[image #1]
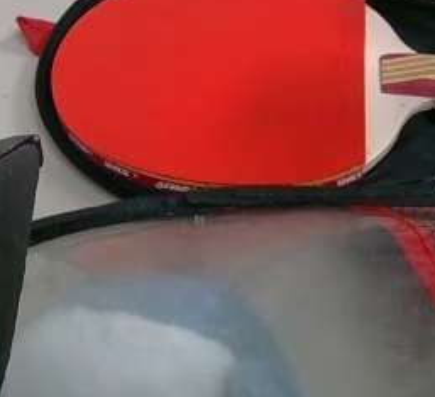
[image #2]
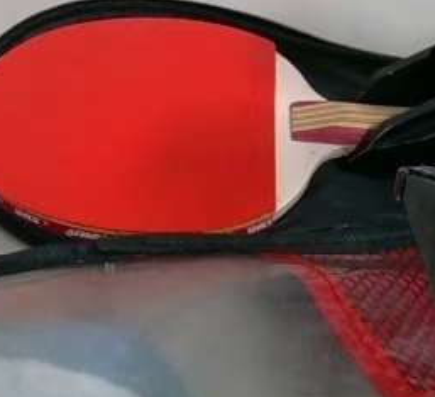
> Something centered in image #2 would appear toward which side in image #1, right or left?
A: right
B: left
A
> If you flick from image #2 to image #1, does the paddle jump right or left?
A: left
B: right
B
